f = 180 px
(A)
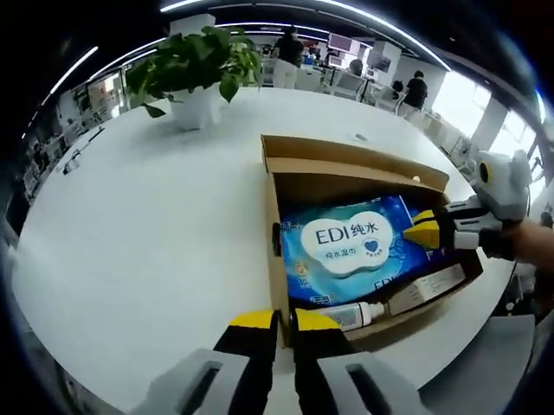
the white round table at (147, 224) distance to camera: 22 cm
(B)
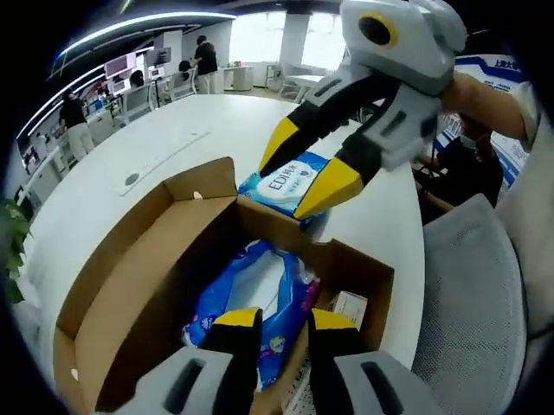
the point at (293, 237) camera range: 16 cm
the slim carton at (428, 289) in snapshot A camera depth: 14 cm
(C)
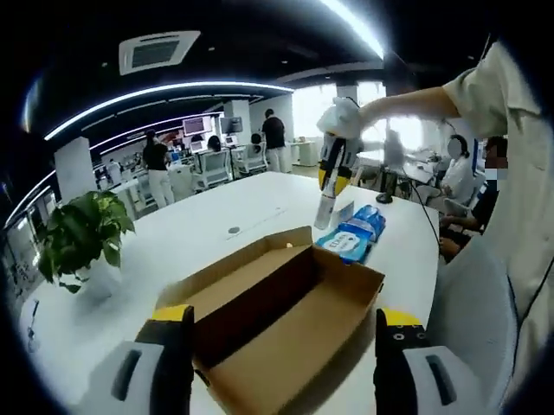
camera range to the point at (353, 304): 31 cm
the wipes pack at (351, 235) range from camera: 46 cm
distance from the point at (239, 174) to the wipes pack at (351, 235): 327 cm
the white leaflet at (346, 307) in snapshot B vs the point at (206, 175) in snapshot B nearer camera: The white leaflet at (346, 307) in snapshot B
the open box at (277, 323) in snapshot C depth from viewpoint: 29 cm
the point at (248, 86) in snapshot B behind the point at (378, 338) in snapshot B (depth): 324 cm
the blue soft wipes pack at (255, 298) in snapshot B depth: 14 cm
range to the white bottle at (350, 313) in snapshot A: 16 cm
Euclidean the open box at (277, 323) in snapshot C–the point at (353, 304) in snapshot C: 15 cm
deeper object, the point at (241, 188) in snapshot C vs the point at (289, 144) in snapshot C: The point at (289, 144) in snapshot C
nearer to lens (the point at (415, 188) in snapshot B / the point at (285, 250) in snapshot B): The point at (285, 250) in snapshot B
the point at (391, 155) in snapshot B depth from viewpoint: 8 cm
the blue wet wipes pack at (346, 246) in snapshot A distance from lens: 19 cm
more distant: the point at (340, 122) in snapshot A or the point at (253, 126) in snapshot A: The point at (340, 122) in snapshot A
